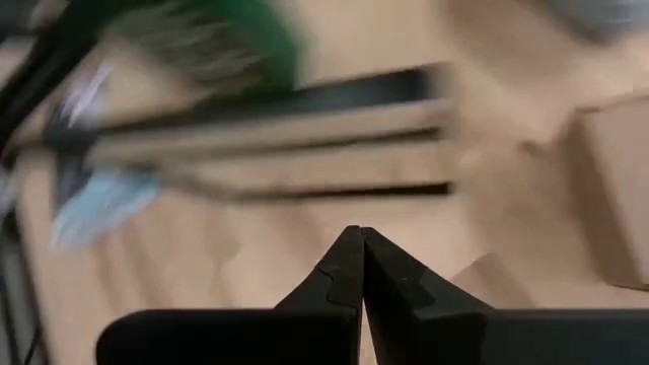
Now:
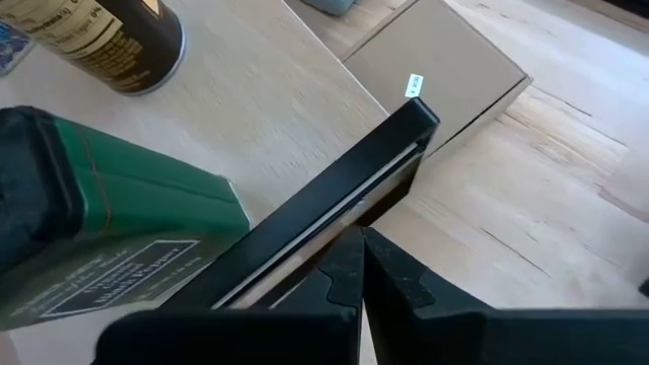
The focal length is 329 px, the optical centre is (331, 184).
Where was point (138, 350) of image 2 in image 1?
on the gripper
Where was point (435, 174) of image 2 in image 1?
out of view
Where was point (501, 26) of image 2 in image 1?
out of view
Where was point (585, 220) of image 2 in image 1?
out of view
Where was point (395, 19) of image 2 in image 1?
out of view
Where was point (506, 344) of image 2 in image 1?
on the gripper
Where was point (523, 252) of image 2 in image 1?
out of view
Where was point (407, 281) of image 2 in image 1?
on the gripper
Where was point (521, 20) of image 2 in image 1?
out of view
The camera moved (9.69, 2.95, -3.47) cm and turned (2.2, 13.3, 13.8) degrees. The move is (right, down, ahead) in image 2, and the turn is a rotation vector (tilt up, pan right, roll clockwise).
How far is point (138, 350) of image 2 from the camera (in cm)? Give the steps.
In image 1: it moves with the camera, so can't triangulate
Depth by eye ≈ 3.5 cm
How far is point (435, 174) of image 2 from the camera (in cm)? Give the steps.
In image 1: out of view, so can't triangulate
Depth by eye ≈ 27.1 cm
